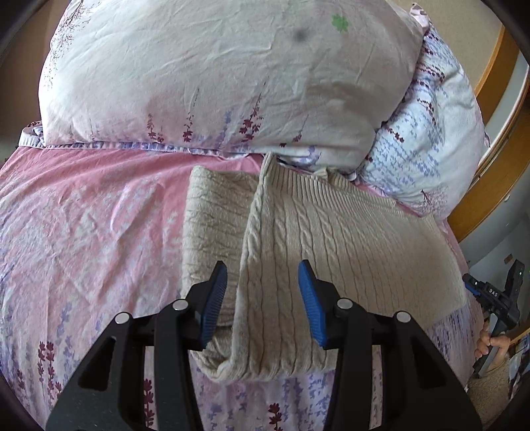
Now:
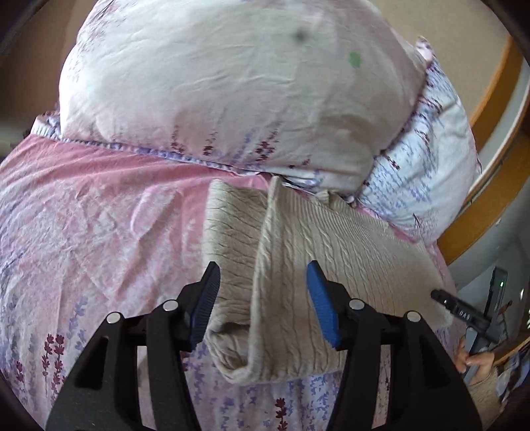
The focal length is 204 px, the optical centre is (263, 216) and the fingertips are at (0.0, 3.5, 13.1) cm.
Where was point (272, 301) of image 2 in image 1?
[261, 291]
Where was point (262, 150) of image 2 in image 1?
[246, 129]
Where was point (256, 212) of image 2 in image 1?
[242, 197]
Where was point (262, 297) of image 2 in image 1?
[249, 290]
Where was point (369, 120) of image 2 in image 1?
[363, 87]
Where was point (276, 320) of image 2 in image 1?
[265, 314]
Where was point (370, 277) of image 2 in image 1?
[375, 257]
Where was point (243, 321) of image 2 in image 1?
[225, 322]
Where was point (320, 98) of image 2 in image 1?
[304, 66]
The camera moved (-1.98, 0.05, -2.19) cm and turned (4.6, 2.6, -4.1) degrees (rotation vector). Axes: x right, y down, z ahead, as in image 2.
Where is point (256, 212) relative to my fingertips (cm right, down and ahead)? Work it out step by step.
Same point in image 1: (242, 197)
Lens distortion: small
Without the rotation = (242, 197) rotated by (-4.6, -2.6, 4.1) degrees = (234, 212)
Shift in x = 234 − 256 = -22 px
Pixels from centre = 234 − 263 = -29 px
Depth = (focal length × move right − pixels from centre × move ahead) ÷ shift = (204 × (-1.98) − (-29) × (-2.19)) ÷ (-22) = (-403.92 − 63.51) ÷ (-22) = -467.43 ÷ (-22) = 21.2 cm
Right of the camera = (x − centre x) × depth ÷ focal length = (256 − 263) × 21.2 ÷ 204 = -0.7 cm
Down from the camera = (y − centre y) × depth ÷ focal length = (212 − 216) × 21.2 ÷ 204 = -0.4 cm
Offset = (right, down, depth) − fingertips = (-0.7, -0.4, 21.2) − (0.0, 3.5, 13.1) = (-0.7, -3.9, 8.1) cm
Would closing now pinch that exact spot? no
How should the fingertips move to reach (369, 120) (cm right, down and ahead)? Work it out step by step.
Same point in image 1: (363, 87)
Lens distortion: too large to triangulate
Depth ≈ 22.1 cm
Right of the camera ≈ 13.9 cm
Down from the camera ≈ -12.6 cm
Offset = (right, down, depth) − fingertips = (13.9, -12.6, 22.1) − (0.0, 3.5, 13.1) = (13.9, -16.1, 9.0) cm
Would closing now pinch that exact spot? no
